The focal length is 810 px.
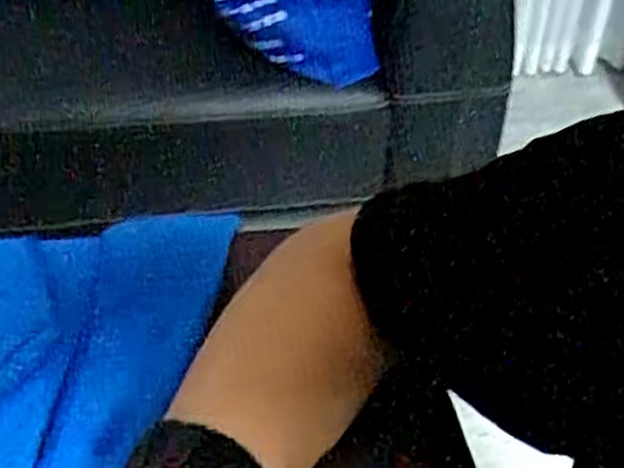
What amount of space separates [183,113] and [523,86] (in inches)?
48.93

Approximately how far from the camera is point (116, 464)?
14.72 inches

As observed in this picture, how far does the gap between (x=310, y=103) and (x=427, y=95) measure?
264mm

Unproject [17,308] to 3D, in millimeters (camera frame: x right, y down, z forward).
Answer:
(-159, 40, 438)

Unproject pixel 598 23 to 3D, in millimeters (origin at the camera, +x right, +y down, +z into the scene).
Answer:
(786, -579, 2210)

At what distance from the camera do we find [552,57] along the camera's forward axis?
224.0 centimetres

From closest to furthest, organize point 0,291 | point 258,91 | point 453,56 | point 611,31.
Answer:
point 0,291 → point 258,91 → point 453,56 → point 611,31

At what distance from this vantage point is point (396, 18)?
55.72 inches

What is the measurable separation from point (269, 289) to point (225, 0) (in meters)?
1.026

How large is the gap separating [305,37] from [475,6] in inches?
16.65

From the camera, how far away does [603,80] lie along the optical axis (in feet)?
7.514

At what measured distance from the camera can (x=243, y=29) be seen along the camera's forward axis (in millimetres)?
1309

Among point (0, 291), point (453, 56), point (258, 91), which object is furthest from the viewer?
point (453, 56)

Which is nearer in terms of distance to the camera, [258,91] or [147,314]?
[147,314]

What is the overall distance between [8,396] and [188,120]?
1002 mm

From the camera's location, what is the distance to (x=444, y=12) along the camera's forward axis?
1535mm

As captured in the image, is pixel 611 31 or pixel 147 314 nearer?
pixel 147 314

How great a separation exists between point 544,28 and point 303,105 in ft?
3.537

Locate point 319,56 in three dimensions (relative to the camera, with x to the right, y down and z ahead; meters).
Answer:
(0.012, -0.307, 1.390)

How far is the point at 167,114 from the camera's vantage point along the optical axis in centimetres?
133.3

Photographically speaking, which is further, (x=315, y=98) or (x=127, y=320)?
(x=315, y=98)

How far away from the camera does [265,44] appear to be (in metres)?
1.348

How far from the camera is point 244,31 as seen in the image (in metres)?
1.309
